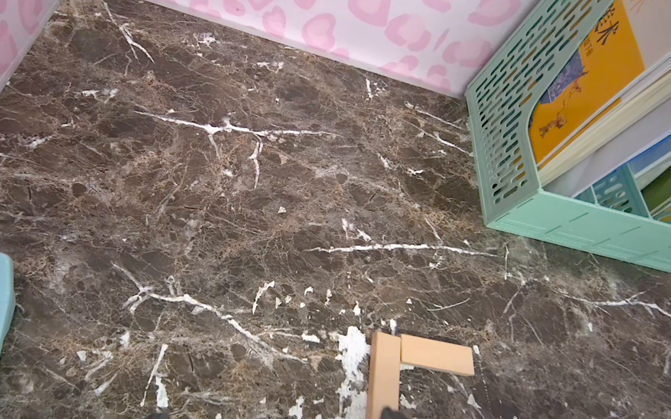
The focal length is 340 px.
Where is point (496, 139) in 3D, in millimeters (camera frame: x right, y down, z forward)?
(225, -92, 551)

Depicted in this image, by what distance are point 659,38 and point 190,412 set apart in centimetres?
53.3

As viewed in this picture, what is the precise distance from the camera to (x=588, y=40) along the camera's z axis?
45.0 centimetres

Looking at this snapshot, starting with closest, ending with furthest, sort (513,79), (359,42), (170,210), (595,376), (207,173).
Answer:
1. (170,210)
2. (207,173)
3. (595,376)
4. (513,79)
5. (359,42)

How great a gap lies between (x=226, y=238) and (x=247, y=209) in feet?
0.15

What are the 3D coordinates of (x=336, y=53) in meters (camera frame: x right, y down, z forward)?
(-0.007, -0.244, 0.599)

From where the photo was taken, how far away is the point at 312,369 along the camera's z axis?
0.35 m

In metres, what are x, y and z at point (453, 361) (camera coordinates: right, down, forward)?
(0.129, 0.163, 0.400)

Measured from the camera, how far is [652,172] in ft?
1.76

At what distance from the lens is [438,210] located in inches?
20.05

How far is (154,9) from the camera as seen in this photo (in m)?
0.49

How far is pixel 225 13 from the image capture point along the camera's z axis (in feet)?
1.76

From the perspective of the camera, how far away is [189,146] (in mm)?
412

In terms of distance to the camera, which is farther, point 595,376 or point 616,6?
point 595,376

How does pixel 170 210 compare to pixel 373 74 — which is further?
pixel 373 74

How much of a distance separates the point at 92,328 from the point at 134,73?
0.32m

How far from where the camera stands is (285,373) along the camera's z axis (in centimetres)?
33.3

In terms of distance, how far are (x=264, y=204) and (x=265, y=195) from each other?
1.2 centimetres

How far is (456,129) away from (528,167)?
14.6cm

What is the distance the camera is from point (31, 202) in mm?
311

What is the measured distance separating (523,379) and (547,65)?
0.37m

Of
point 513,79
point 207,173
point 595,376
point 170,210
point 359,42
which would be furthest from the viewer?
point 359,42

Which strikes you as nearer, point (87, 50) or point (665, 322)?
point (87, 50)
